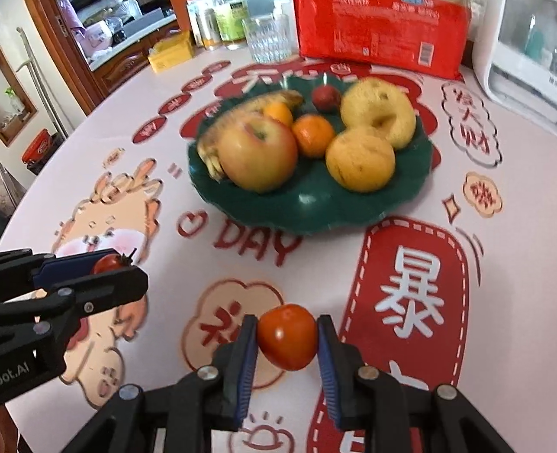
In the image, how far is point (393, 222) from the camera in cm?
20.4

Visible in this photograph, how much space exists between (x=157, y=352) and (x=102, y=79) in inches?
57.10

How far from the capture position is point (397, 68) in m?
0.36

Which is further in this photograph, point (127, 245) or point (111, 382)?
point (127, 245)

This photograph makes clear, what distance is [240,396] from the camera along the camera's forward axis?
0.223 ft

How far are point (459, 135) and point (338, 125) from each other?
0.516 ft

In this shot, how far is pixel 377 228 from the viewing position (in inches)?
7.97

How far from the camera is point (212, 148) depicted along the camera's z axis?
0.23 m

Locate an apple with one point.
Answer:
(260, 155)

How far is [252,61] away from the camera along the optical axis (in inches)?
16.82

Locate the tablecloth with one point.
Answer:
[524,224]

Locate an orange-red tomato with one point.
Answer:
(287,337)

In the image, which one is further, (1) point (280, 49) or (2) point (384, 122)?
(1) point (280, 49)

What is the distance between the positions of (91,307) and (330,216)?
163 mm

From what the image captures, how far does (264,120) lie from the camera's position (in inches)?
8.02

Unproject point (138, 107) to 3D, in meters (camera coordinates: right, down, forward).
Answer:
(-0.260, -0.229, 0.409)

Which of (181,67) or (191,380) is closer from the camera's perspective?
(191,380)

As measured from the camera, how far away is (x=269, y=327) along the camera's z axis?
0.341 ft

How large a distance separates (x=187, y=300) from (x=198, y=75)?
43.0 cm

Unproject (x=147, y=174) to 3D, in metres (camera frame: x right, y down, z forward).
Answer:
(-0.155, -0.064, 0.284)
